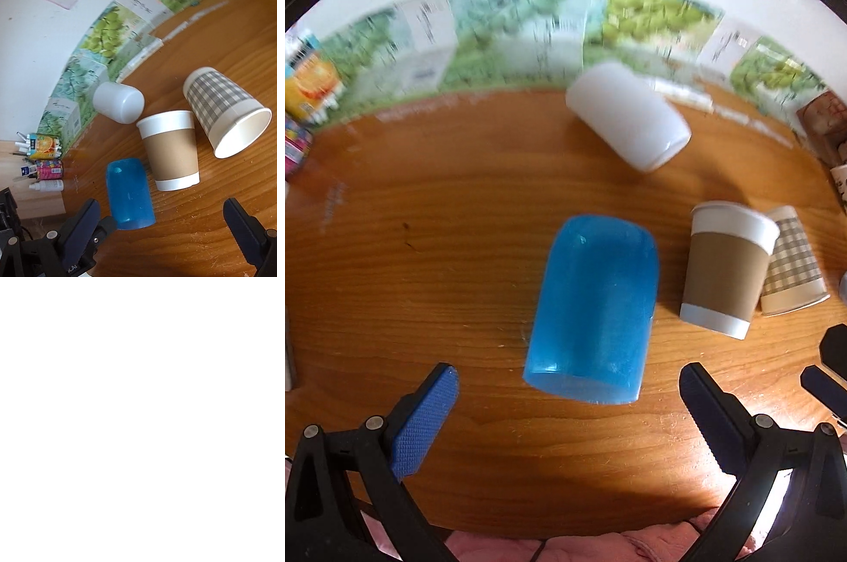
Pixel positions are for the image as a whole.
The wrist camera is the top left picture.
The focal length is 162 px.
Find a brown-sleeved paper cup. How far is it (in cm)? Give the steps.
Location: (171, 150)
Endpoints: (163, 112), (174, 189)
Span in the image = sqrt((174 - 163)^2 + (189 - 112)^2) = 78 px
Physical span ≈ 8.2 cm
Depth = focal length * physical span / span in the image = 162 * 8.2 / 78 = 17.0 cm
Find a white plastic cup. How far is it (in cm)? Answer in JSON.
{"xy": [119, 102], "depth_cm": 23.1}
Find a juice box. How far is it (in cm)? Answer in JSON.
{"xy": [42, 146], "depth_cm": 43.1}
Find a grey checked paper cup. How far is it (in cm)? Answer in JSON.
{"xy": [227, 116], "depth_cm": 12.2}
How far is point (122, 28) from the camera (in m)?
0.27
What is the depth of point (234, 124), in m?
0.12
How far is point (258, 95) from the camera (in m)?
0.16
